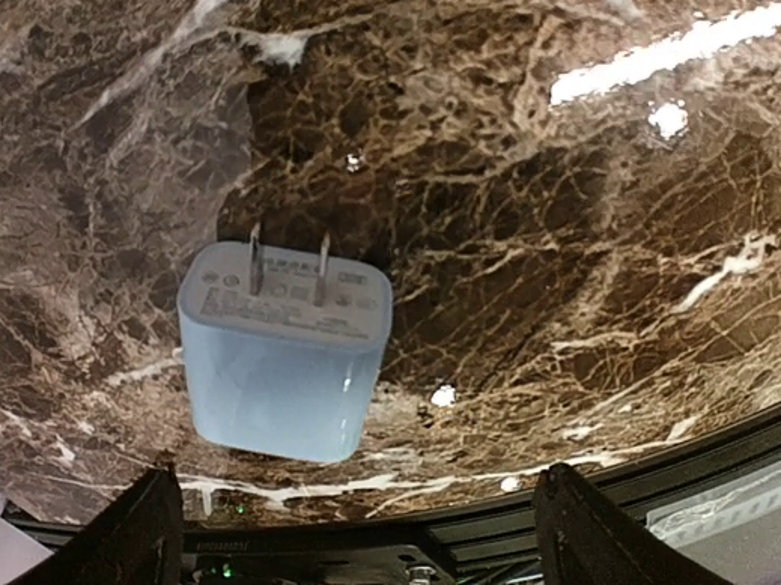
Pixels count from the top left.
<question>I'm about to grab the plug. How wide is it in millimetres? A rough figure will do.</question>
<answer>Probably around 39 millimetres.</answer>
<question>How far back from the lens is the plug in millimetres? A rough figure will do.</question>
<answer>93 millimetres from the camera.</answer>
